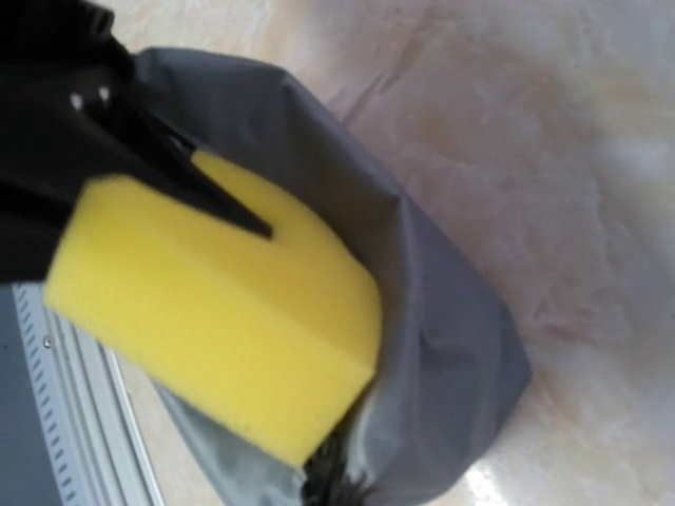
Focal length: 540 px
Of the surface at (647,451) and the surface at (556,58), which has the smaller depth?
the surface at (647,451)
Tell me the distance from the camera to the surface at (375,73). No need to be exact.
23 centimeters
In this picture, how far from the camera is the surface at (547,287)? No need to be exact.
18 centimeters
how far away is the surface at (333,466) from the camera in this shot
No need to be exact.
11 centimeters
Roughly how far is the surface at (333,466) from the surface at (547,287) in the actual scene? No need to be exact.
10 centimeters
